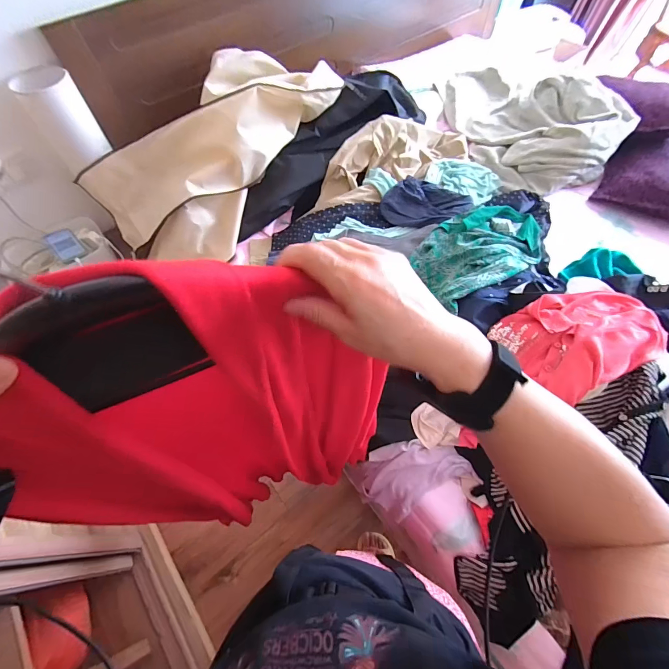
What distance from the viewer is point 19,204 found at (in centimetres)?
105.4

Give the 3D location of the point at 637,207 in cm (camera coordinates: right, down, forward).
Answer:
(89.5, -37.5, 102.6)

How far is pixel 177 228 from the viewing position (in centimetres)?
104.1

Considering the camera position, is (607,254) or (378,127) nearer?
(607,254)

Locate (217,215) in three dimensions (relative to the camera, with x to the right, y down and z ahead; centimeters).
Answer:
(-36.2, -36.7, 107.3)

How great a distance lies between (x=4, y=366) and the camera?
0.172 meters

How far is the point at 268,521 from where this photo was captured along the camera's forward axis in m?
1.171

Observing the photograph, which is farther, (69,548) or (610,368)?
(69,548)

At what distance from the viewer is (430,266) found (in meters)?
0.862

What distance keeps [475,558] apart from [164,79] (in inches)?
59.47

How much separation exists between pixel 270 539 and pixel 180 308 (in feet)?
3.934

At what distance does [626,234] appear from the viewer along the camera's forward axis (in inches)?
39.13

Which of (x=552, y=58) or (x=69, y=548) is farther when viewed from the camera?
(x=552, y=58)

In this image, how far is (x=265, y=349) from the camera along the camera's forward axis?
0.271 m

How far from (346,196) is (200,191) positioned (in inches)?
17.06

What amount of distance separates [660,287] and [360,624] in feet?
3.325

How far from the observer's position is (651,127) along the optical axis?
3.457 ft

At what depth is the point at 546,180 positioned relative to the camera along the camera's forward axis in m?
1.069

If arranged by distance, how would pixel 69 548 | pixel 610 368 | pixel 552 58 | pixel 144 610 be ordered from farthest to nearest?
pixel 552 58 > pixel 144 610 > pixel 69 548 > pixel 610 368

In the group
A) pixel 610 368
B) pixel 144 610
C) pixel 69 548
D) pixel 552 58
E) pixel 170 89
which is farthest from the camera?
pixel 552 58

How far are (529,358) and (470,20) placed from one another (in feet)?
5.504

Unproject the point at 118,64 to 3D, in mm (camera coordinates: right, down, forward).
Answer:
(-592, -740, 948)

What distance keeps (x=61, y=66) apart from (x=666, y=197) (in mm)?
1700
